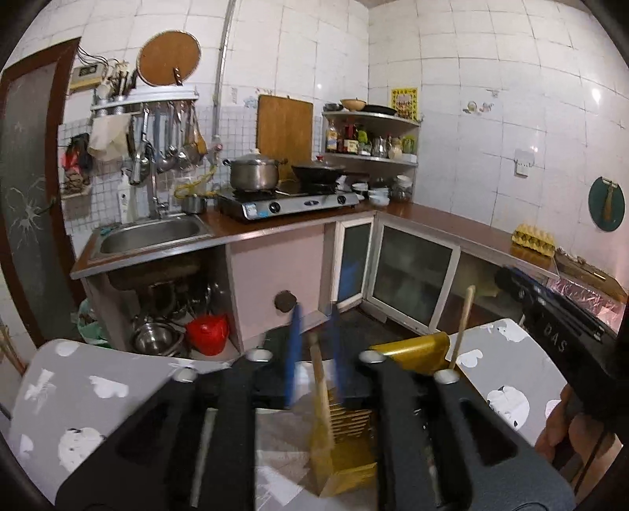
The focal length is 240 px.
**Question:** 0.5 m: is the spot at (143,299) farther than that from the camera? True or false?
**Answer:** True.

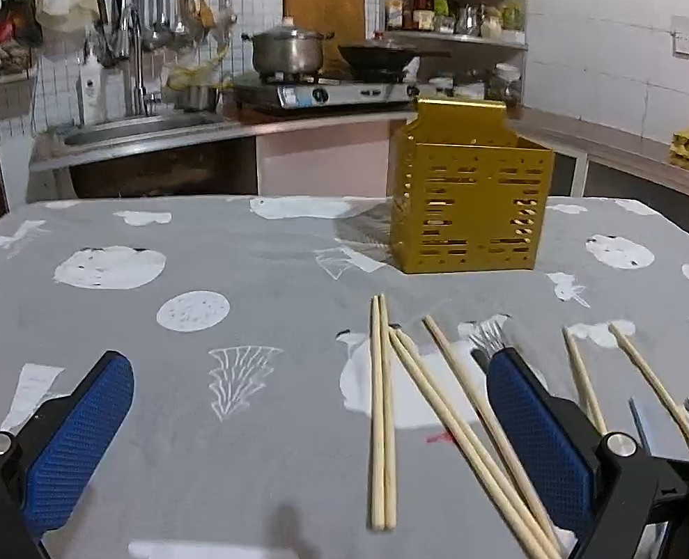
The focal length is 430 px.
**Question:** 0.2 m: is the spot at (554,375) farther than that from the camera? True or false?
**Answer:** True.

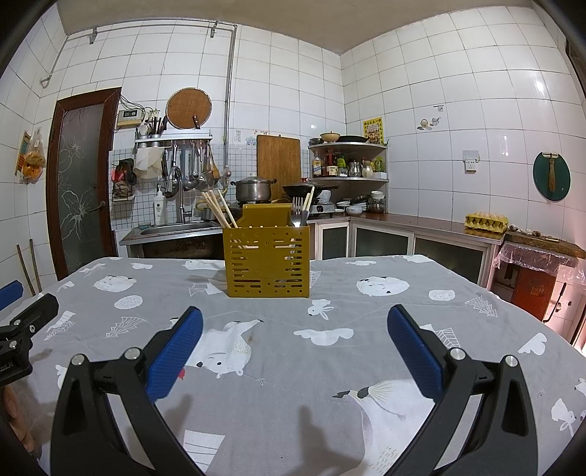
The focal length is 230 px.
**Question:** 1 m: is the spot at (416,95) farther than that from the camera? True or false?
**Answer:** True.

